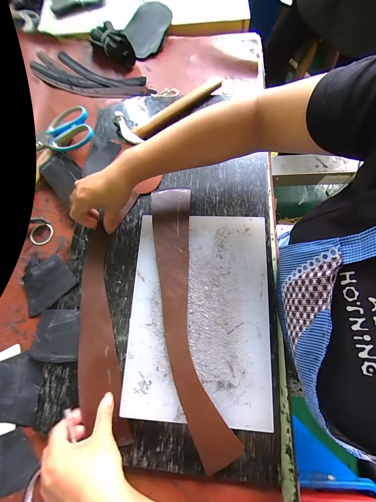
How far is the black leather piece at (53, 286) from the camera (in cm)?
36.3
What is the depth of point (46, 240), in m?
0.400
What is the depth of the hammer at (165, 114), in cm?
43.9
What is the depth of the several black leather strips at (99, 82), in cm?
49.6
